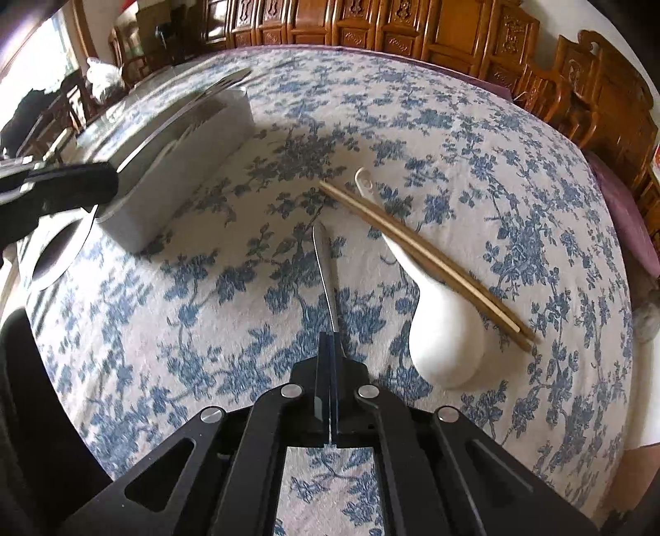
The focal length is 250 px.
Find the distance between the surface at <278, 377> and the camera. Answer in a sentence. The surface at <278, 377> appears at a camera distance of 0.142 meters.
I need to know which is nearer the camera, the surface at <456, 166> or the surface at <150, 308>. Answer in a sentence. Between the surface at <150, 308> and the surface at <456, 166>, the nearer to the camera turns out to be the surface at <150, 308>.
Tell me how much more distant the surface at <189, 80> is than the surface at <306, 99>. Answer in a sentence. With the surface at <306, 99> set to zero depth, the surface at <189, 80> sits at 0.127 meters.
